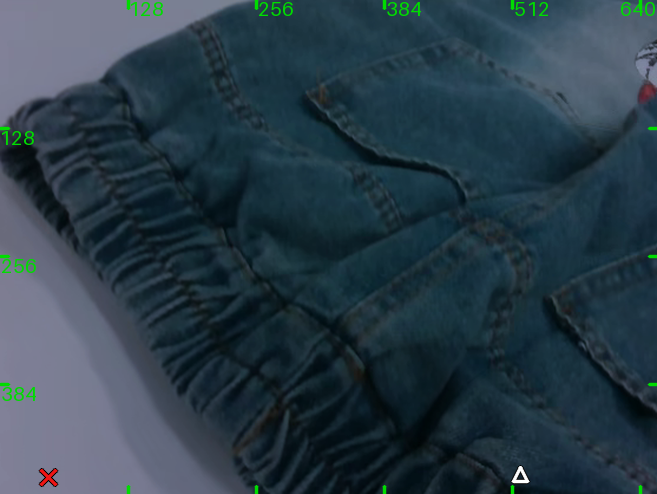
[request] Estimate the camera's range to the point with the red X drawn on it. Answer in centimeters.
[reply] Approximately 18.4 cm
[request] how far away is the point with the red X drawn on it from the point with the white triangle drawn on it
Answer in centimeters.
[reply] Approximately 12.7 cm
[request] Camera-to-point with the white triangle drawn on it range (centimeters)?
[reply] Approximately 20.3 cm
